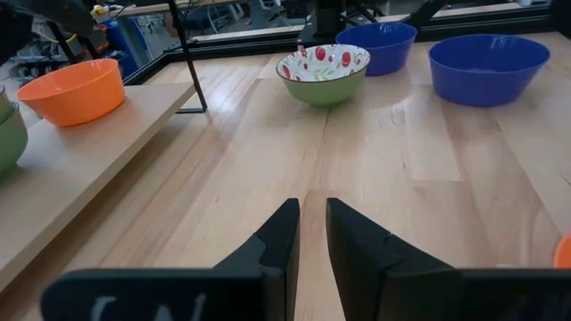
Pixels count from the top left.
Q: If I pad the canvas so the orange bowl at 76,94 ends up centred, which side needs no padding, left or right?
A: right
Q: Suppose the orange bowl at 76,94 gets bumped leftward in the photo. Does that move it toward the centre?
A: no
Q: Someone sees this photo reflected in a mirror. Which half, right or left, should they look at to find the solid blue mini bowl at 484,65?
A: left
